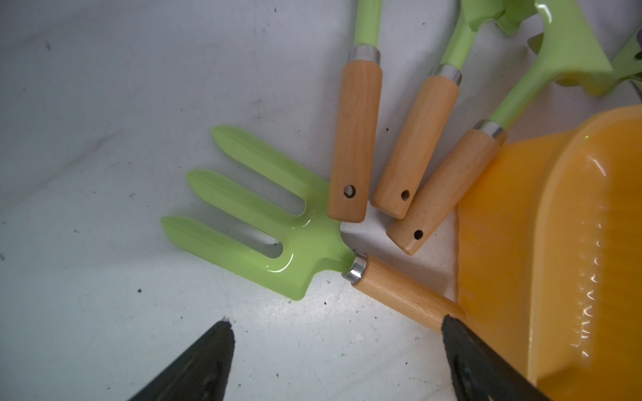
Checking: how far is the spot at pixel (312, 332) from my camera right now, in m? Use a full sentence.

From where the picture was taken, the spot at pixel (312, 332) is about 0.15 m away.

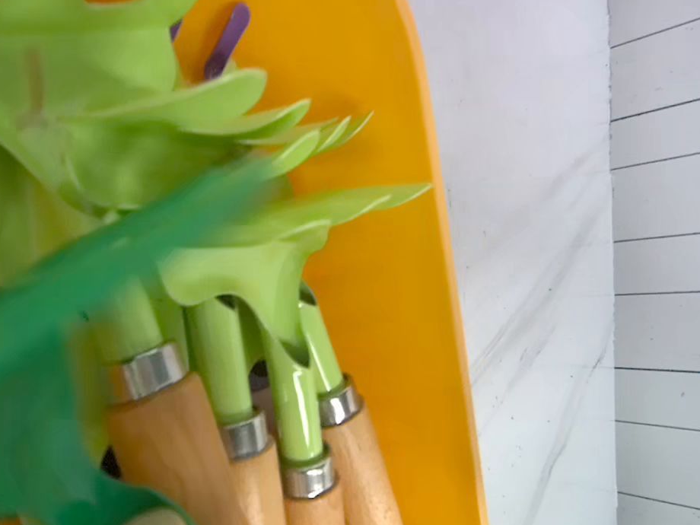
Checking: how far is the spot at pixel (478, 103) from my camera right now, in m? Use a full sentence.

From where the picture was taken, the spot at pixel (478, 103) is about 0.37 m away.

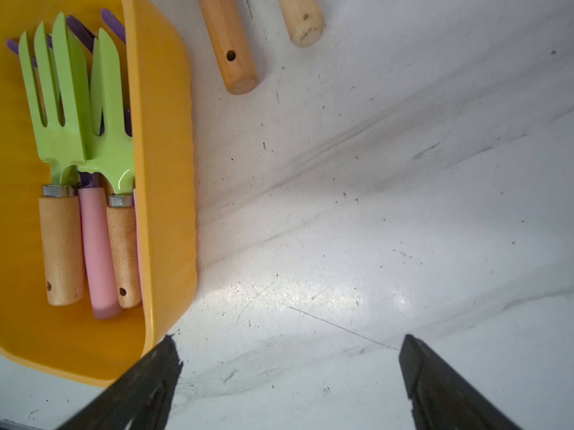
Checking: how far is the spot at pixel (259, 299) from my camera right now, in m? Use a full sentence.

From where the picture was taken, the spot at pixel (259, 299) is about 0.19 m away.

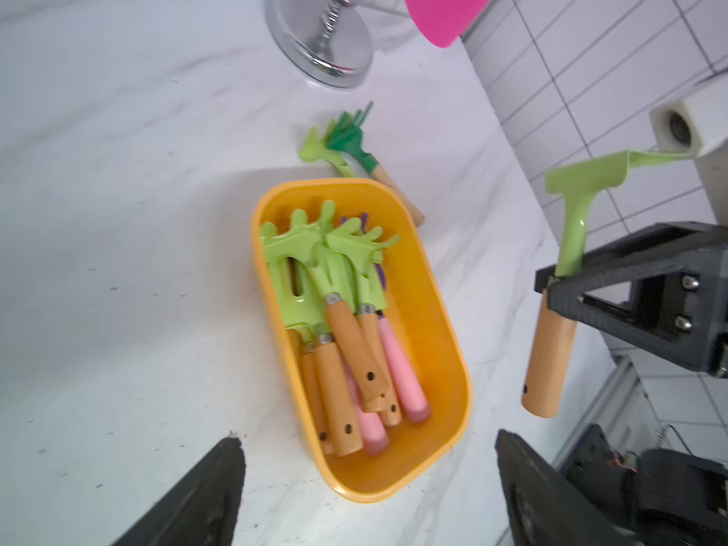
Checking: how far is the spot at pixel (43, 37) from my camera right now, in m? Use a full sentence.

From where the picture was taken, the spot at pixel (43, 37) is about 0.25 m away.

